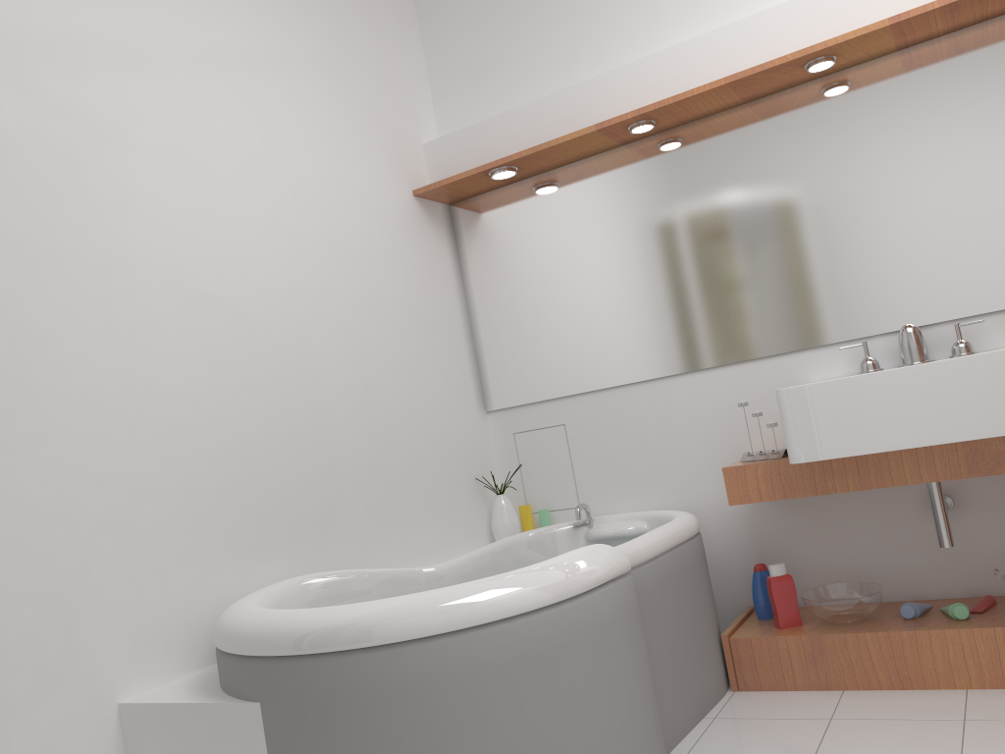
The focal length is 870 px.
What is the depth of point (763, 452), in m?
2.821
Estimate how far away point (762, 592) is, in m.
2.926
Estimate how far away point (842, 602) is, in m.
2.717
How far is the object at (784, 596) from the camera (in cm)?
280.6
